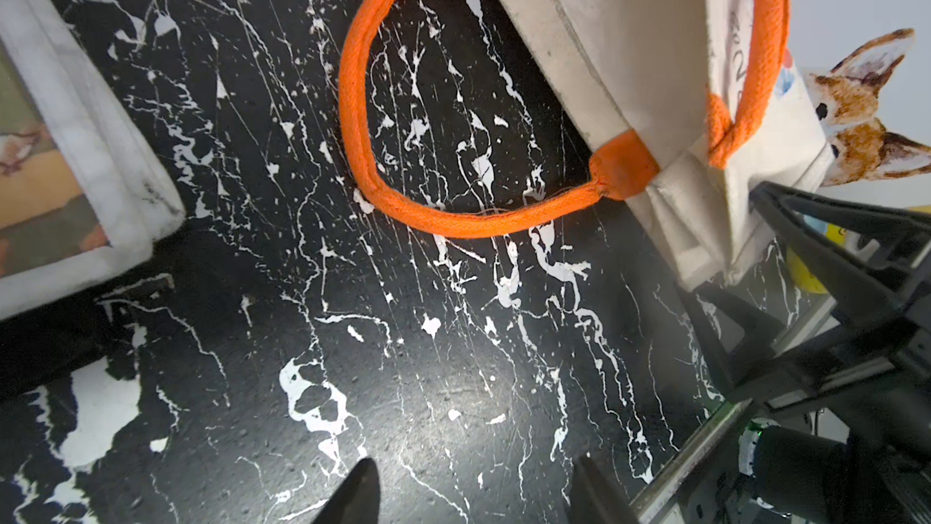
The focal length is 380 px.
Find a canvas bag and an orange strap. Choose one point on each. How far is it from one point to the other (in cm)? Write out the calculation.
Canvas bag: pixel (613, 25), depth ≈ 21.7 cm
Orange strap: pixel (621, 164), depth ≈ 24.1 cm
Gap across the image ≈ 6.9 cm
Depth gap = 24.1 - 21.7 = 2.4 cm
Straight-line distance = sqrt(gap across the image^2 + depth gap^2) = sqrt(6.9^2 + 2.4^2) = 7.3 cm
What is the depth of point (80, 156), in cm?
13.3
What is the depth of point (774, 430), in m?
0.330
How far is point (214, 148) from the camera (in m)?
0.179
